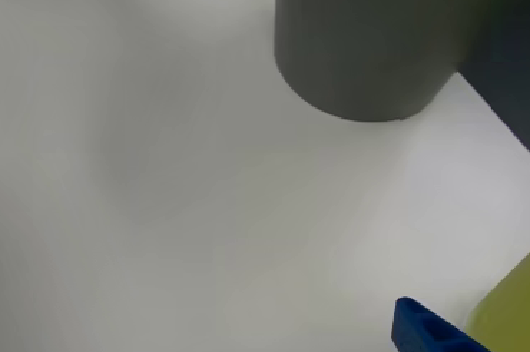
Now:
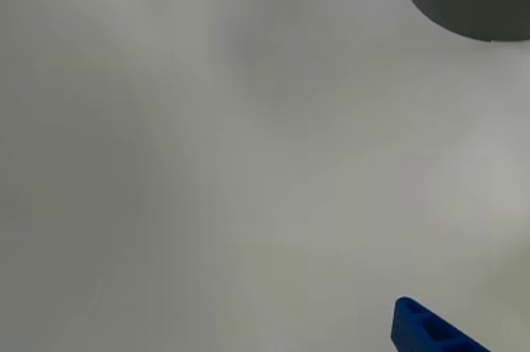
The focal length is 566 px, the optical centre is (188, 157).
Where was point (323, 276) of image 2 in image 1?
out of view
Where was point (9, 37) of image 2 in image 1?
out of view
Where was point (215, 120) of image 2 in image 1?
[89, 252]
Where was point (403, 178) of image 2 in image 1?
[301, 295]
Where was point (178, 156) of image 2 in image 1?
[51, 304]
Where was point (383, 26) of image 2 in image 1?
[260, 114]
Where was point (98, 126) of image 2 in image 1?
out of view
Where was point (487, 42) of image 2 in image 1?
[366, 122]
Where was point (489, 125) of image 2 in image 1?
[379, 219]
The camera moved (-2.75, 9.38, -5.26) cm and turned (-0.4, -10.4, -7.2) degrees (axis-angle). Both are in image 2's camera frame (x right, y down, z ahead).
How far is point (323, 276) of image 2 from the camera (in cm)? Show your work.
Match in image 1: out of view, so can't triangulate
Depth by eye ~ 40.0 cm
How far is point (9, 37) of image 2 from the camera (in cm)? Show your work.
Match in image 1: out of view, so can't triangulate
Depth by eye ~ 55.1 cm
